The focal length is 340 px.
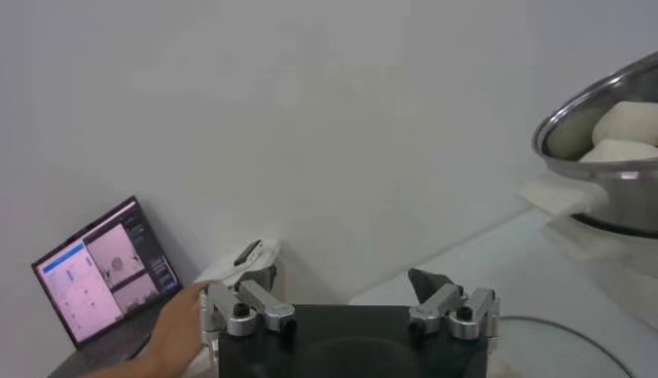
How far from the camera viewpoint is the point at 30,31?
2.332 feet

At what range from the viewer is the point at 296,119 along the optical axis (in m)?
0.68

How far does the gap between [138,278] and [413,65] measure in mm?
759

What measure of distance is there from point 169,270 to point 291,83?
1.638 ft

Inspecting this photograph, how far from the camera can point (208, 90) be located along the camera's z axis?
687mm

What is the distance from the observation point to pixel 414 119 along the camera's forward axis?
64.4cm

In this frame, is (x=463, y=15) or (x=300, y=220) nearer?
(x=463, y=15)

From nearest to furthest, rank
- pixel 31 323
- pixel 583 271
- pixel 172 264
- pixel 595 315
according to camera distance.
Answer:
pixel 595 315 → pixel 583 271 → pixel 172 264 → pixel 31 323

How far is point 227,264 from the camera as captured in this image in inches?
28.82

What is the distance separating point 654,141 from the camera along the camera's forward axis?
0.37 meters

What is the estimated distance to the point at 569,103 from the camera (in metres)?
0.43

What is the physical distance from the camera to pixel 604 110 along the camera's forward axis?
43.0 centimetres

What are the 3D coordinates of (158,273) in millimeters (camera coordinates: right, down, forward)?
(-391, 182, 776)

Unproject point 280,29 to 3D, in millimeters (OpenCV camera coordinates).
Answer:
(-92, -310, 635)

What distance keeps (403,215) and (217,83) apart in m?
0.46

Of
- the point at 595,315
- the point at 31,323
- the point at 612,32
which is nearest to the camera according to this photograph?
the point at 595,315

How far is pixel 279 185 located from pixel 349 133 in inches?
7.26

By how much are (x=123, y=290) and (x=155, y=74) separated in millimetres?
501

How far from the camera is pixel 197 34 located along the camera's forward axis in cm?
66.0

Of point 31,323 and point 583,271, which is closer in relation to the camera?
point 583,271

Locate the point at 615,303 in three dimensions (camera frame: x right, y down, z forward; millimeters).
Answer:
(338, 129, 397)

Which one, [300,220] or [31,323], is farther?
[31,323]

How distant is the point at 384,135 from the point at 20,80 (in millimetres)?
803
